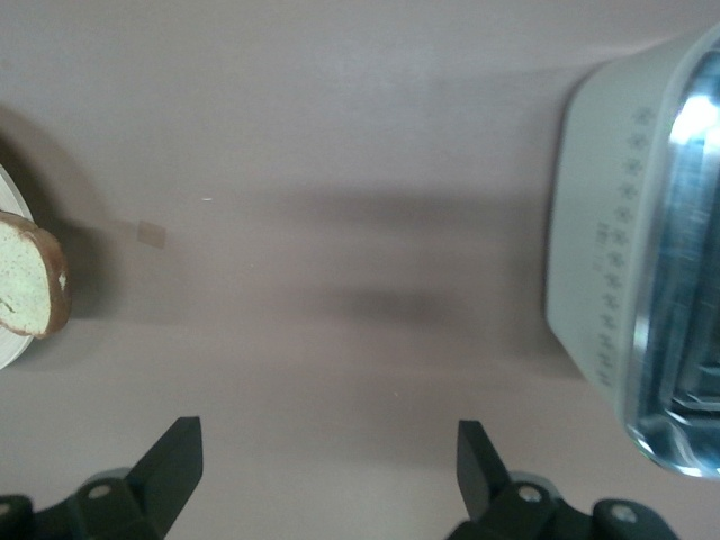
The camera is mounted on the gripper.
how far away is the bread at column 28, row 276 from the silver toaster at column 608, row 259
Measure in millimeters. 473 millimetres
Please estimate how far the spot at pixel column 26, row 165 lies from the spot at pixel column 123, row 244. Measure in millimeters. 120 millimetres
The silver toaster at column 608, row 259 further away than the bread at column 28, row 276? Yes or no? No
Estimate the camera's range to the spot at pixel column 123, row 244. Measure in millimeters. 447 millimetres
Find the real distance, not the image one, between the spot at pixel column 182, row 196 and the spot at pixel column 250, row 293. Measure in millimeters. 116 millimetres
